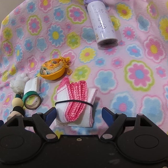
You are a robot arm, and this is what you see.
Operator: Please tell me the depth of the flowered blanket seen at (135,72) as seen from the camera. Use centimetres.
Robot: About 18.8 cm
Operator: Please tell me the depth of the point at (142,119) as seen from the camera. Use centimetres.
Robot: About 7.7 cm
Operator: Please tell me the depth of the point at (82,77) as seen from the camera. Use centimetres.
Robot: About 23.7 cm
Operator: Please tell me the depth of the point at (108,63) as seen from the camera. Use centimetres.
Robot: About 23.6 cm
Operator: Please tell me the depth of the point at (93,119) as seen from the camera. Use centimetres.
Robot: About 16.8 cm
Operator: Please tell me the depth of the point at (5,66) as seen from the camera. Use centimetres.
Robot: About 37.0 cm
